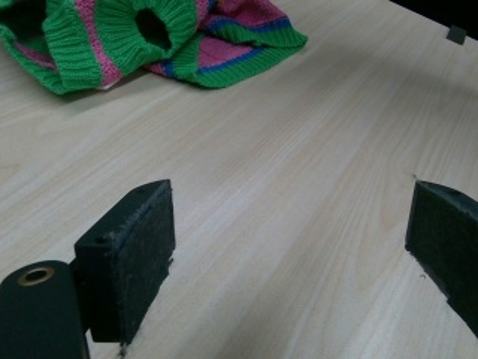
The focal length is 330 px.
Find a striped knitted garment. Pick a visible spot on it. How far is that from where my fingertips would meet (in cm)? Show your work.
Where the fingertips would meet: pixel (290, 201), depth ≈ 11.4 cm
Striped knitted garment: pixel (206, 42), depth ≈ 25.8 cm
Ahead = object depth - fingertip depth = 25.8 - 11.4 = 14.4 cm
Right of the fingertips ≈ -5.4 cm
Down from the fingertips ≈ -11.7 cm
Distance = √(ahead² + right² + down²) = √(14.4² + (-5.4)² + (-11.7)²) = 19.3 cm
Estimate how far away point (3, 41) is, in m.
0.17
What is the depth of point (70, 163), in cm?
16.5
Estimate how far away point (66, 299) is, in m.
0.06
